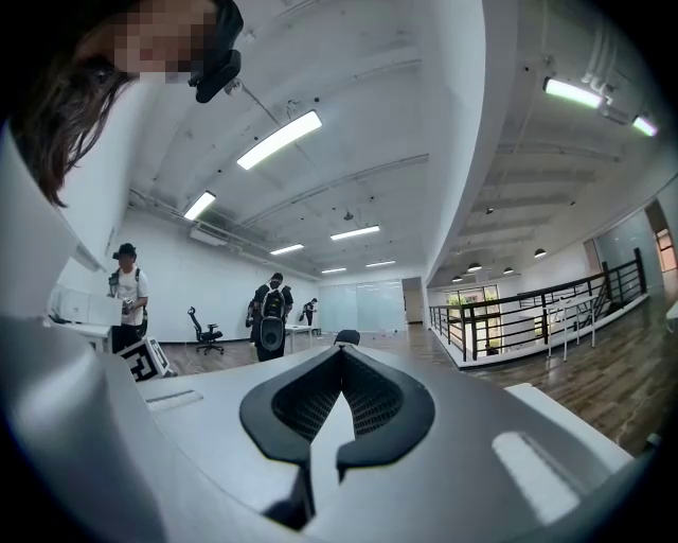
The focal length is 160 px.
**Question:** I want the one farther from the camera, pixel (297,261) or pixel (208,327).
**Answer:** pixel (297,261)

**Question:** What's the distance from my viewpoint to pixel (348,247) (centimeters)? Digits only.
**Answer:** 576

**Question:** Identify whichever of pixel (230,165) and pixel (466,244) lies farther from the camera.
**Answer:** pixel (466,244)

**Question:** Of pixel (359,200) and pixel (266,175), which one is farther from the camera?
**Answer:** pixel (359,200)

